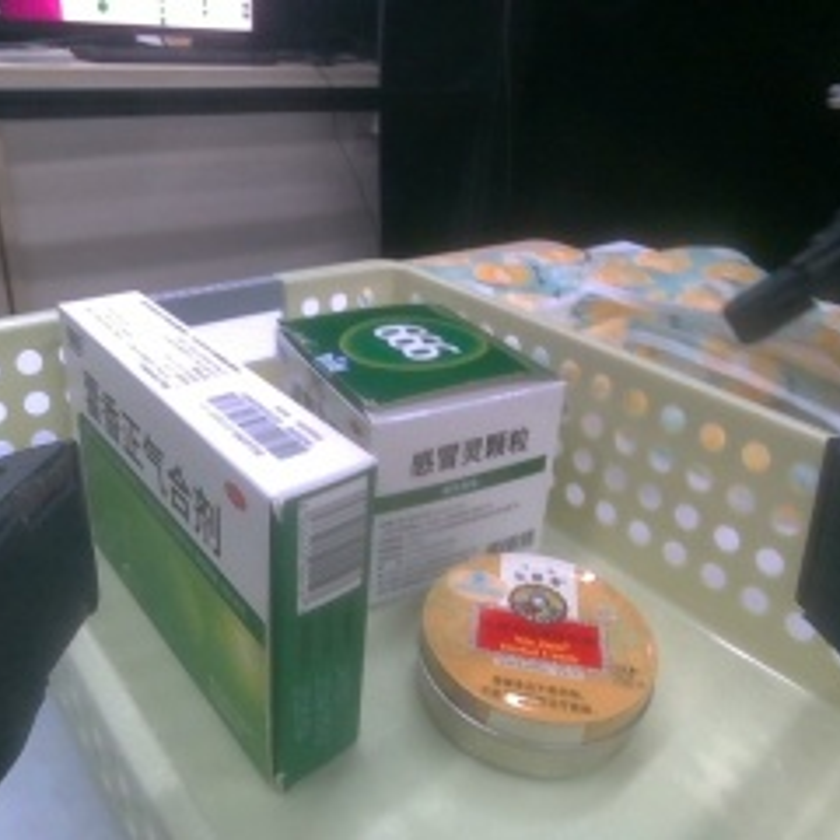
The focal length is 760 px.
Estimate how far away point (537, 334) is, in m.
0.297
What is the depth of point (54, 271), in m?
1.551
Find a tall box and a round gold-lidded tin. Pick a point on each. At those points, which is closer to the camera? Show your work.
Tall box: pixel (229, 481), depth ≈ 17.6 cm
Round gold-lidded tin: pixel (537, 670), depth ≈ 21.3 cm
Depths: 17.6 < 21.3
Closer: tall box
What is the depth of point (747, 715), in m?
0.231
